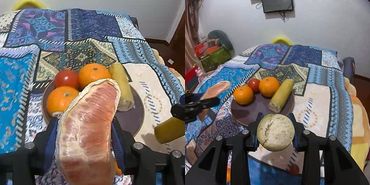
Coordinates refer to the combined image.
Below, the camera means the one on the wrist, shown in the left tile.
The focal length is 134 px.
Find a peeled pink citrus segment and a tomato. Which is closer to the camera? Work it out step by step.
Peeled pink citrus segment: pixel (88, 137), depth ≈ 9.2 cm
Tomato: pixel (67, 78), depth ≈ 24.0 cm
Compare the depths: 9.2 < 24.0
Answer: peeled pink citrus segment
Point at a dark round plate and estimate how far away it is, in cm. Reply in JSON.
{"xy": [134, 117], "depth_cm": 22.9}
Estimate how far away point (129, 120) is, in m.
0.23
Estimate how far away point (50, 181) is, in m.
0.15
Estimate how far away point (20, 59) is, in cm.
30.6
